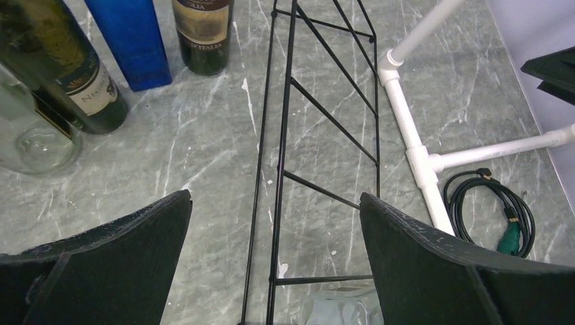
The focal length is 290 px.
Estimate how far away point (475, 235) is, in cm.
50.5
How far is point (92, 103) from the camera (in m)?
0.328
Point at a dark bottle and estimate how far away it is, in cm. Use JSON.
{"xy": [202, 16], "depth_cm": 33.6}
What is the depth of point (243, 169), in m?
0.439
